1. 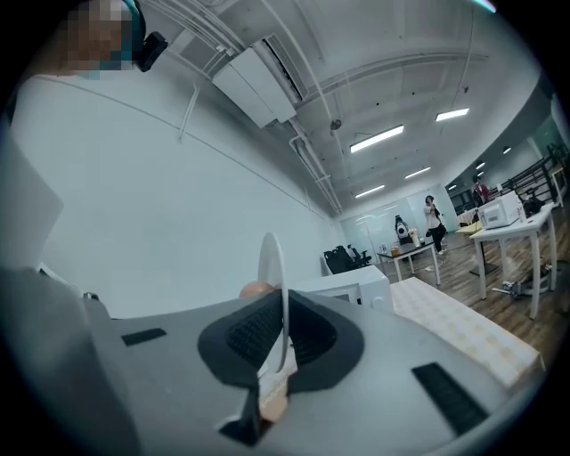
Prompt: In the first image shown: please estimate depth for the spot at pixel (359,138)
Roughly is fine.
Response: Somewhere near 10 feet.

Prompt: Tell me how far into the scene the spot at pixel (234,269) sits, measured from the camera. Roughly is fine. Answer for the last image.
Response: 3 feet, roughly.

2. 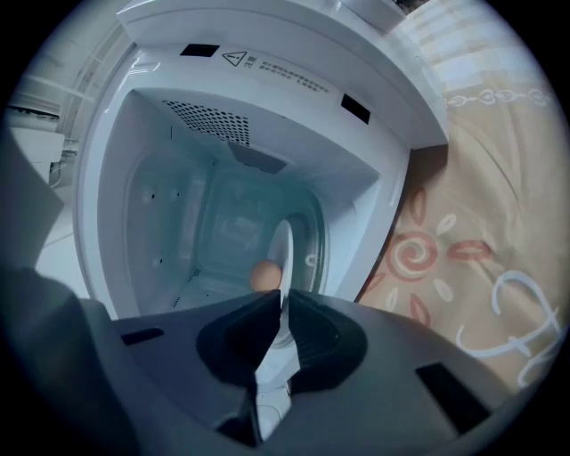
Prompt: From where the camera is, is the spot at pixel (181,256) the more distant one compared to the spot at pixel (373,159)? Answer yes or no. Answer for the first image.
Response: no

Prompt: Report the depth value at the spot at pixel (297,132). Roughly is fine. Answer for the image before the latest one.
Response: About 6 feet.

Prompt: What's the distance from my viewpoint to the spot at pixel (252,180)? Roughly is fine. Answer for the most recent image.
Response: 1 foot or so.

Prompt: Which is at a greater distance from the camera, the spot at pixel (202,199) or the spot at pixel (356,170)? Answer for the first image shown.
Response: The spot at pixel (356,170) is further.

